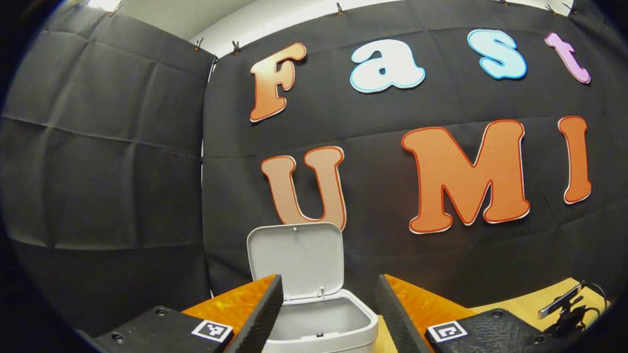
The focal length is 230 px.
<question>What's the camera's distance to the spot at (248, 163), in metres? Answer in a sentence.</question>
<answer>It's 0.842 m away.</answer>
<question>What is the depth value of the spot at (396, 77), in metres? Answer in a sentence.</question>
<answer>The spot at (396, 77) sits about 0.622 m away.</answer>
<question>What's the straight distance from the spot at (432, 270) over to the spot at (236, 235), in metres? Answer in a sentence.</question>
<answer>I'd say 0.713 m.</answer>
